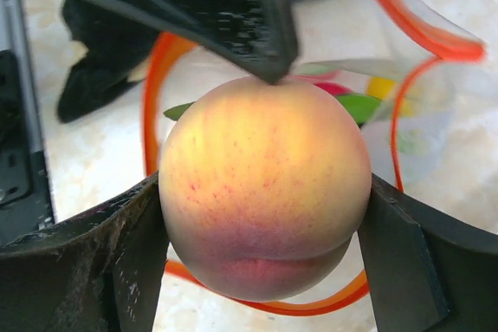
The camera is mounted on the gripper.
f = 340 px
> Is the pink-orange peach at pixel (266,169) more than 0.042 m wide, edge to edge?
Yes.
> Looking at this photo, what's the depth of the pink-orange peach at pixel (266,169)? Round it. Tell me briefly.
The pink-orange peach at pixel (266,169) sits about 0.10 m away.
